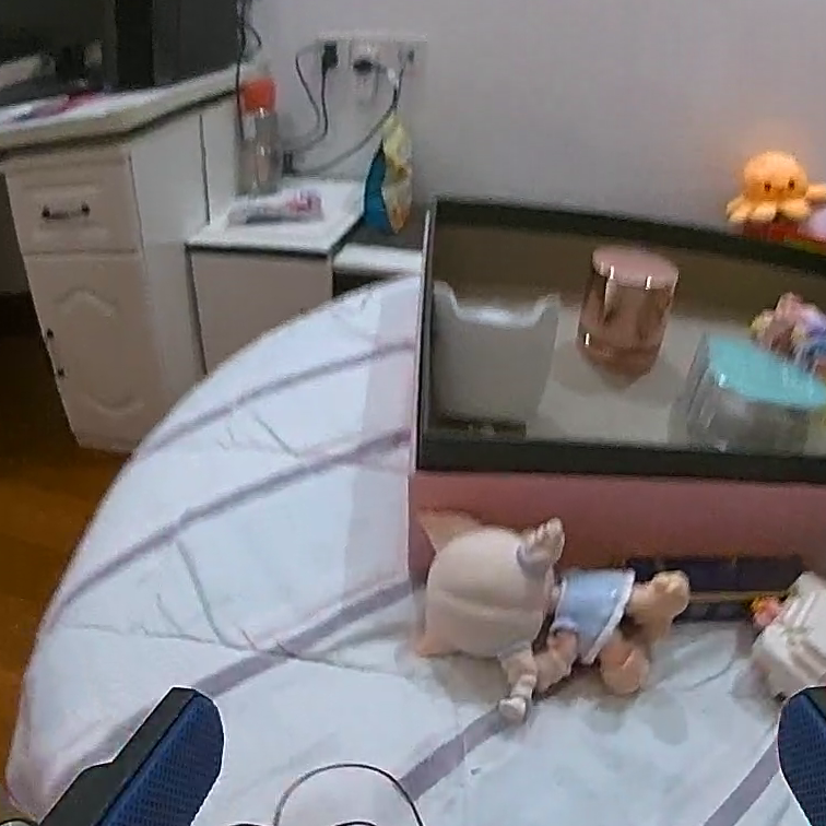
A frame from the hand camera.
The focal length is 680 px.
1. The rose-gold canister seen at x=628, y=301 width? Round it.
4 cm
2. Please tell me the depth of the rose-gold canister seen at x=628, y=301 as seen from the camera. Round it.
32 cm
